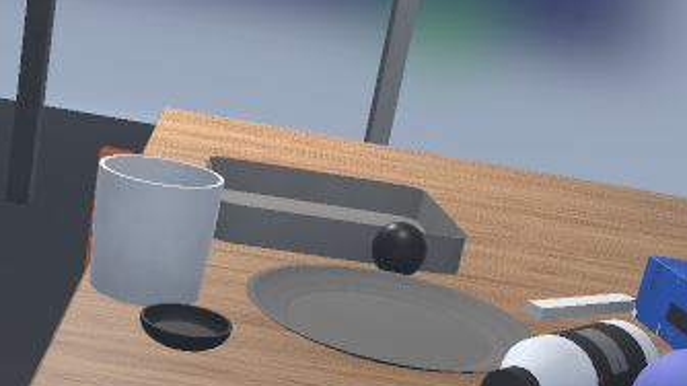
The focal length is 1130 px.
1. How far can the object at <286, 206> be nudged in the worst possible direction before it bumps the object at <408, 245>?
0.5 centimeters.
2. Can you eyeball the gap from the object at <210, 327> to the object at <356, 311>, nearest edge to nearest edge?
2.7 centimeters.
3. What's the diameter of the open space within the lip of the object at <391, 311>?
18.3 centimeters.
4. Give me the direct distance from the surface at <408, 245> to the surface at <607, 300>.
16.6 centimeters.
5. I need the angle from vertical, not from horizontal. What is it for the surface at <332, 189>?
0°.
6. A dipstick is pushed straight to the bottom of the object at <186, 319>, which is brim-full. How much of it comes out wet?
1.0 centimeters.
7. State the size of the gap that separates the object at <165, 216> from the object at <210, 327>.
2.5 centimeters.
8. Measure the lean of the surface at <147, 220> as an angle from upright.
2°.
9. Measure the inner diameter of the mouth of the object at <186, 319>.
5.1 centimeters.
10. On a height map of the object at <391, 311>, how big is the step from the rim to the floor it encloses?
1.1 centimeters.
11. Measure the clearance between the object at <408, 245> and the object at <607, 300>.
8.2 centimeters.
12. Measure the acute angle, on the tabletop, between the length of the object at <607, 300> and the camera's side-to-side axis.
41°.
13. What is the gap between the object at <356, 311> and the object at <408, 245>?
2.1 centimeters.
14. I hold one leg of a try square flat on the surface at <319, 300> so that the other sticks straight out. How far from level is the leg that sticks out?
89°.
